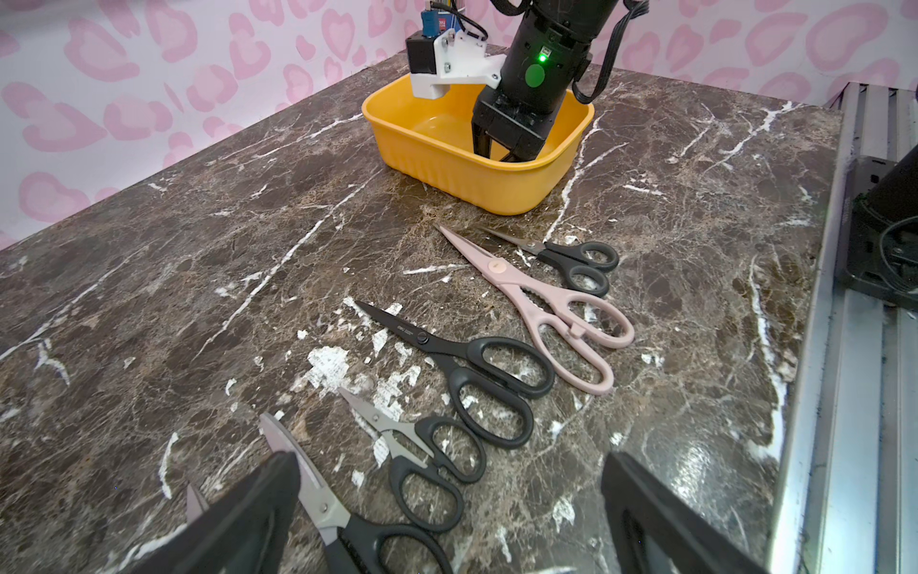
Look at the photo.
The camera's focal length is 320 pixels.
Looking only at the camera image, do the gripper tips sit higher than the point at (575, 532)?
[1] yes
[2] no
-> 1
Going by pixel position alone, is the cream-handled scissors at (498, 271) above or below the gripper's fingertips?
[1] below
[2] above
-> 2
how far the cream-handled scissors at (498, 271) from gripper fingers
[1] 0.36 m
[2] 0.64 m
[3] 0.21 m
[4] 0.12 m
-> 3
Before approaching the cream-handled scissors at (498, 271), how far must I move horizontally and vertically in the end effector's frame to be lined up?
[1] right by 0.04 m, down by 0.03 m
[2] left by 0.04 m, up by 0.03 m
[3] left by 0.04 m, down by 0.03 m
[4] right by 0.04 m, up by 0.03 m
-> 1
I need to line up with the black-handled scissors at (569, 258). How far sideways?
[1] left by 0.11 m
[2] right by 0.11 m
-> 2
